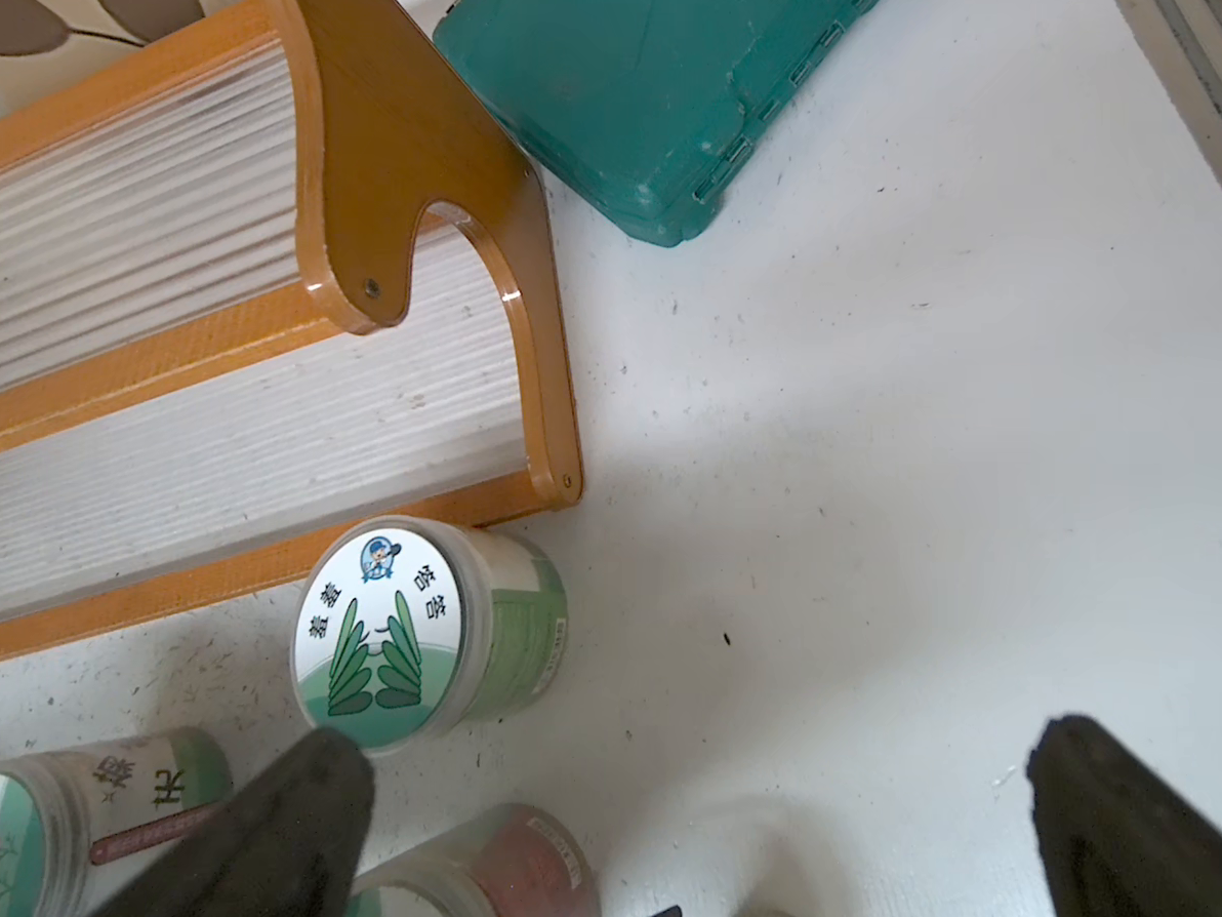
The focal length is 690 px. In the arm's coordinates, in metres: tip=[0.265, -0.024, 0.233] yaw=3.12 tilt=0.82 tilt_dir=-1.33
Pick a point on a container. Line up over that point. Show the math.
Container: pixel (434, 609)
Where the gripper would land: (824, 671)
Error right in the image ≈ -0.140 m
Error up in the image ≈ 0.021 m
Image right, in the arm's axes = (cos(yaw), sin(yaw)) = (cos(3.12), sin(3.12)) = (-1.000, 0.022)
Image up, in the arm's axes = (-sin(yaw), cos(yaw)) = (-0.022, -1.000)
Move = error right × image right + error up × image up = -0.140 × (-1.000, 0.022) + 0.021 × (-0.022, -1.000) = (0.140, -0.024) m
New position = tip + move = (0.265, -0.024) + (0.140, -0.024) = (0.405, -0.048) m
Distance to move = √(0.140² + (-0.024)²) = 0.142 m
Lined up before moving (within 0.02 m)? 0.142 ≥ 0.02, so no
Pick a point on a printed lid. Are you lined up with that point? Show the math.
Printed lid: pixel (378, 631)
Where the gripper would land: (824, 671)
Error right in the image ≈ -0.165 m
Error up in the image ≈ 0.013 m
Image right, in the arm's axes = (cos(yaw), sin(yaw)) = (cos(3.12), sin(3.12)) = (-1.000, 0.022)
Image up, in the arm's axes = (-sin(yaw), cos(yaw)) = (-0.022, -1.000)
Move = error right × image right + error up × image up = -0.165 × (-1.000, 0.022) + 0.013 × (-0.022, -1.000) = (0.165, -0.017) m
New position = tip + move = (0.265, -0.024) + (0.165, -0.017) = (0.430, -0.041) m
Distance to move = √(0.165² + (-0.017)²) = 0.166 m
Lined up (within 0.02 m)? 0.166 ≥ 0.02, so no
